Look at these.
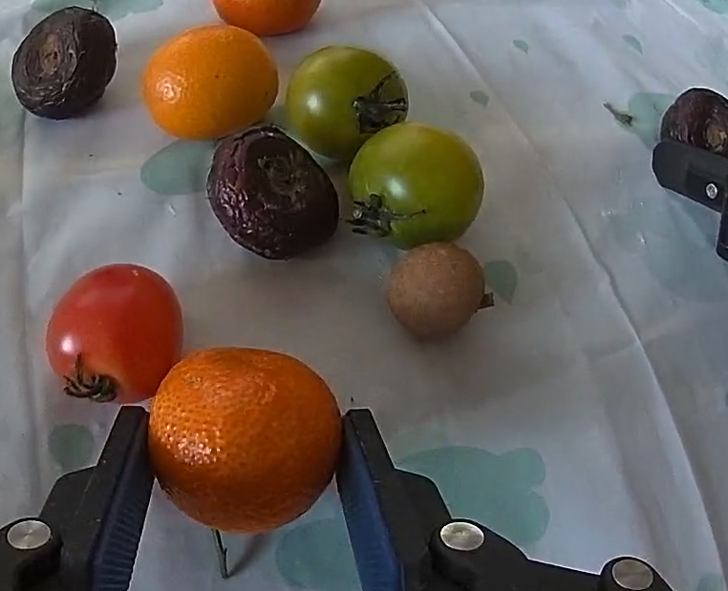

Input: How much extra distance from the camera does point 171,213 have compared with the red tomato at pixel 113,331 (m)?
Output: Close to 0.047 metres.
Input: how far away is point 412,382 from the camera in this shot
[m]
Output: Somewhere near 0.148 metres.
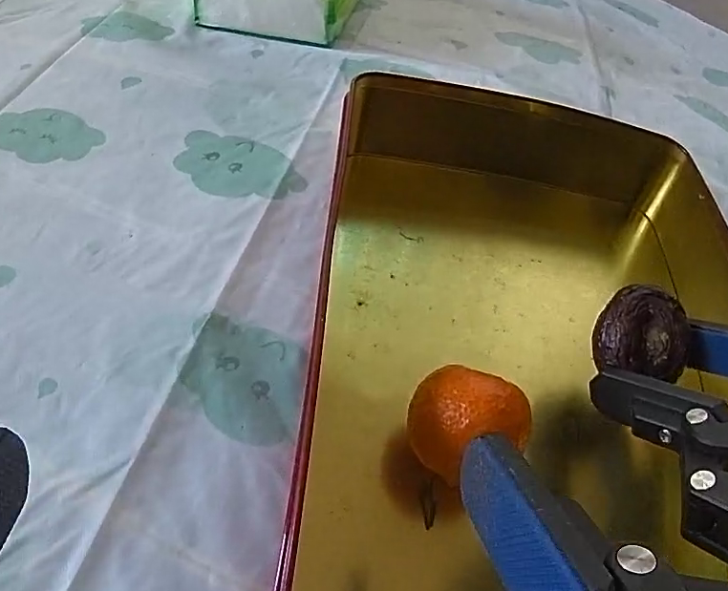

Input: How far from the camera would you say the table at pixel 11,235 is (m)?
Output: Maybe 0.218 metres.
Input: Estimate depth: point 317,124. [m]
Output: It's 0.294 metres away.
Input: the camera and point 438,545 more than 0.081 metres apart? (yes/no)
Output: Yes
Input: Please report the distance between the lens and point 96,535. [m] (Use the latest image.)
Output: About 0.155 metres from the camera.
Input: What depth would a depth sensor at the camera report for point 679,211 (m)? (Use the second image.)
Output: Approximately 0.261 metres.
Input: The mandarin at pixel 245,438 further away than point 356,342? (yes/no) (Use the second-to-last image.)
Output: No
